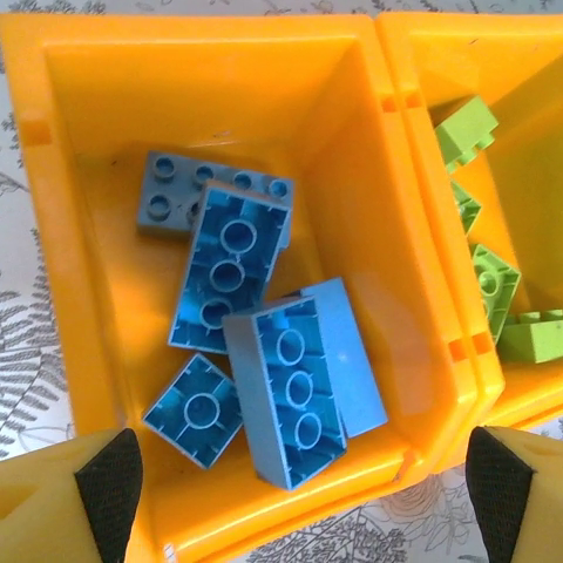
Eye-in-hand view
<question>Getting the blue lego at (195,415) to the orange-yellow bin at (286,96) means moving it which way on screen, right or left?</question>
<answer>right</answer>
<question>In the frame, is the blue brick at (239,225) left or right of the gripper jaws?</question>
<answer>left</answer>
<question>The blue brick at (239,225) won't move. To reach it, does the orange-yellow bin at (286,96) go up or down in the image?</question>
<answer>down</answer>
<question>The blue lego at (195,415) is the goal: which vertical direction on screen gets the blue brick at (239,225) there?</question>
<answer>down</answer>
